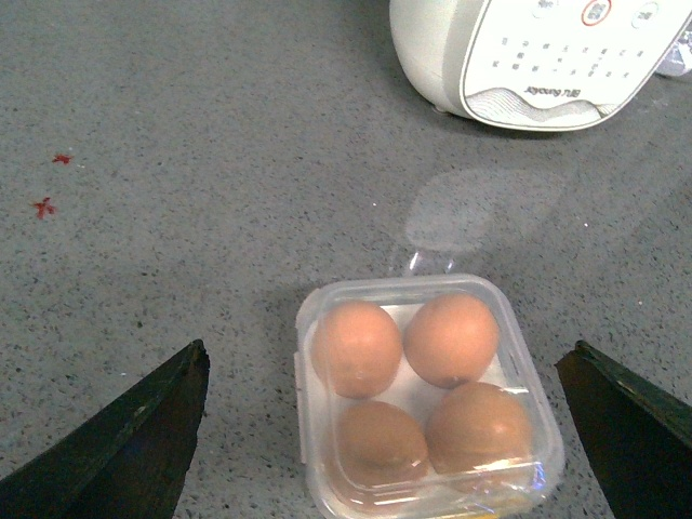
What's farther from the viewpoint: the surface at (122, 440) or the surface at (95, 262)? Format: JSON
Answer:
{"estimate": "surface at (95, 262)"}
Tell me the distance between the surface at (95, 262) and the surface at (455, 220). Give it in metres. Format: JSON
Answer:
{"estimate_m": 0.239}
Would you say the surface at (343, 202) sits under 0.65 m away from the camera? Format: JSON
Answer:
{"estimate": true}
Out of the surface at (455, 220) and the surface at (252, 257), which is closer in? Format: JSON
Answer:
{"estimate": "surface at (252, 257)"}
